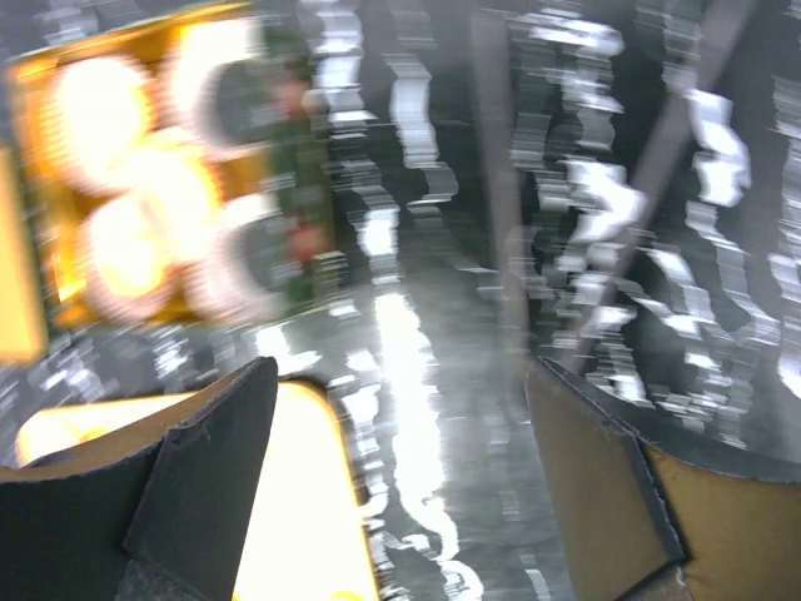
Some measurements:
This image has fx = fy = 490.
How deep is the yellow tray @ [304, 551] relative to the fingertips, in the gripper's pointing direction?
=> 0.9 cm.
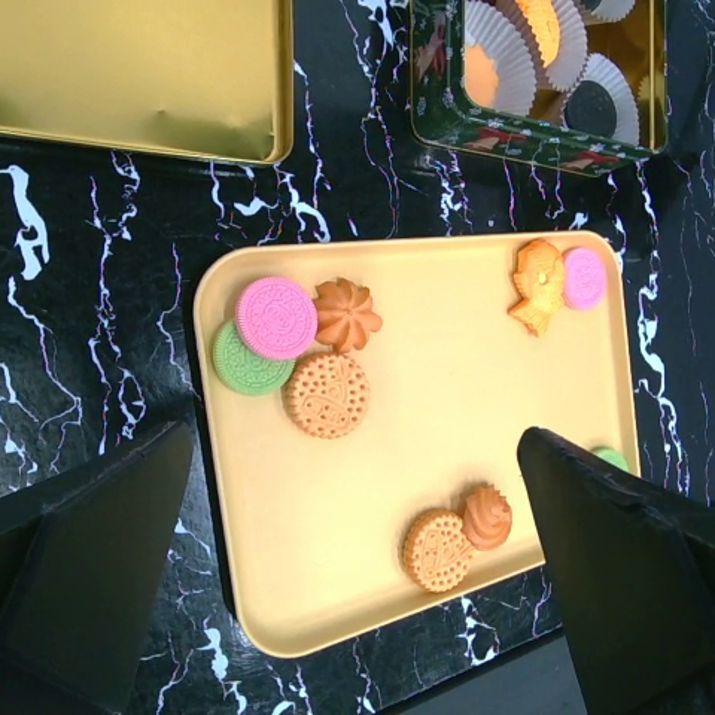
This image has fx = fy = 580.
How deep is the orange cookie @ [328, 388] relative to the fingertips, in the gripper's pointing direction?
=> 11.5 cm.
